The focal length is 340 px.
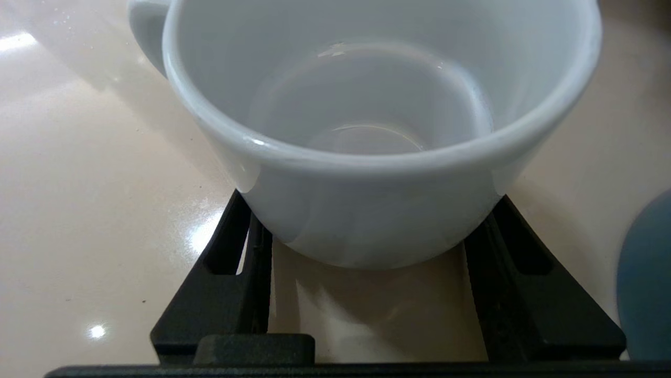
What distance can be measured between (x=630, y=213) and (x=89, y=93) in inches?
8.40

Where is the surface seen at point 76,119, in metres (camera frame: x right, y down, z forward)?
(-0.113, -0.030, 0.146)

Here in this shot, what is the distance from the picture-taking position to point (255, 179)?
0.07 meters

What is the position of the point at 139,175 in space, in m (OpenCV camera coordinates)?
(-0.076, -0.005, 0.130)

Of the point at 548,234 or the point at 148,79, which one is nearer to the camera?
the point at 548,234

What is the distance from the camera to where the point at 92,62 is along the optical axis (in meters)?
0.16

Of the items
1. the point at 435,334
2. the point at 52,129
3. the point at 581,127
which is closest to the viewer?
the point at 435,334

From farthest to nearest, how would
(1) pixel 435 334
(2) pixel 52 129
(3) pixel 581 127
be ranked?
(2) pixel 52 129
(3) pixel 581 127
(1) pixel 435 334

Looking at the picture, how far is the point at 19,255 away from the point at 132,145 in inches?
2.12

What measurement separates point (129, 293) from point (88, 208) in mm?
40

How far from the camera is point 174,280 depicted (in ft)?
0.36

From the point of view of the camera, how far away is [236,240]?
9.6 cm

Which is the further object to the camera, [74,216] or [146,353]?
[74,216]

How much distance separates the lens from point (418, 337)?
3.86 inches

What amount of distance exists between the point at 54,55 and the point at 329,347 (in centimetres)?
18.8

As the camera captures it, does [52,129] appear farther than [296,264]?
Yes

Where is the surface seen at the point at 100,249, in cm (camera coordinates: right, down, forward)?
(-8.3, 2.1, 11.8)

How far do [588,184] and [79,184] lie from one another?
0.18 m

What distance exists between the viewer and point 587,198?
0.355ft

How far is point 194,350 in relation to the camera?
0.221 feet

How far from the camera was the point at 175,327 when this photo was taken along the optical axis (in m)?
0.07

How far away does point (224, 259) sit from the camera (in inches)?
3.53

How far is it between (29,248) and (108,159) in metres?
0.04
